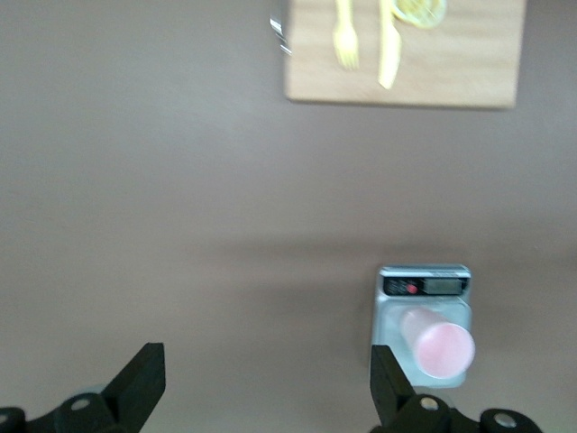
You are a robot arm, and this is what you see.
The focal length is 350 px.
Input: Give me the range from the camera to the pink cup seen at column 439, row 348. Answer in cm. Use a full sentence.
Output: From the lens, the pink cup seen at column 439, row 348 is about 45.1 cm away.
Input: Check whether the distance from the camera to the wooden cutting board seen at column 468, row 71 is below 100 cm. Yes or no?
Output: yes
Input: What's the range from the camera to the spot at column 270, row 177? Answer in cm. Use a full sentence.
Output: The spot at column 270, row 177 sits 51.0 cm from the camera.
